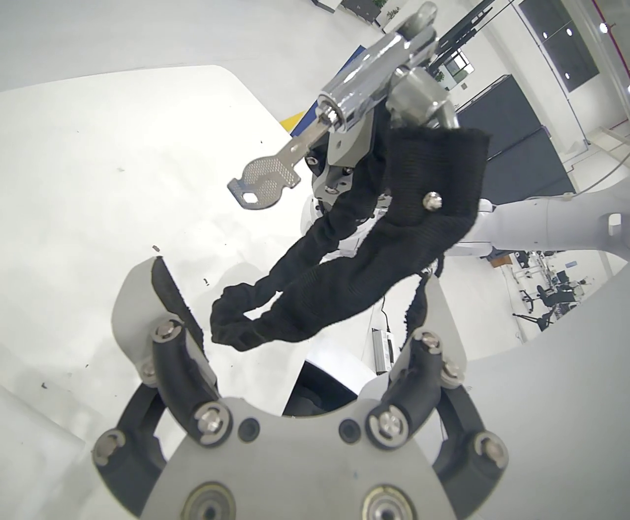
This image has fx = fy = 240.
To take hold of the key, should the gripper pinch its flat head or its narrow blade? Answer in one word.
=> Head
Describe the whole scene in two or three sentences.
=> A two-fingered gripper is seen from above its base, with a black fabric-covered lock hanging in front of it and a key sticking out of the lock's silver cylinder. A white tabletop with a few dark specks fills much of the left side. Behind it is a bright room with a pale floor, dark panels and some equipment on the right.
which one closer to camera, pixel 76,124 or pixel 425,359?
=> pixel 425,359
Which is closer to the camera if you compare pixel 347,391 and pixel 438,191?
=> pixel 438,191
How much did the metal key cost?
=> Can't tell from the photo.
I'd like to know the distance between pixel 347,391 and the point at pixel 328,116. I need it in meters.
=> about 0.815 m
